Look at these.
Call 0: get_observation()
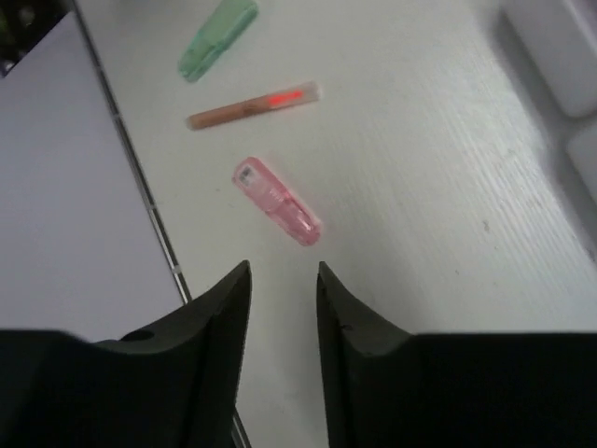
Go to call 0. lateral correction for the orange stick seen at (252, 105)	Left
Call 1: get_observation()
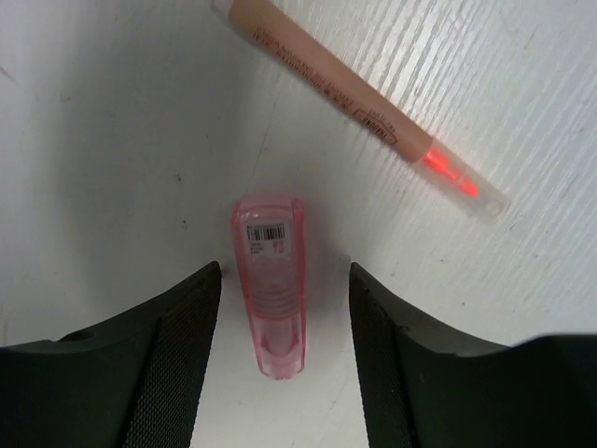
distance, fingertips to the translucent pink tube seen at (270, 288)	1.0 cm
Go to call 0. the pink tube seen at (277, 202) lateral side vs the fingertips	Left
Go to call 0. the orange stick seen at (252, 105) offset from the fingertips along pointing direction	17.8 cm
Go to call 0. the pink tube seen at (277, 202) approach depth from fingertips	11.7 cm
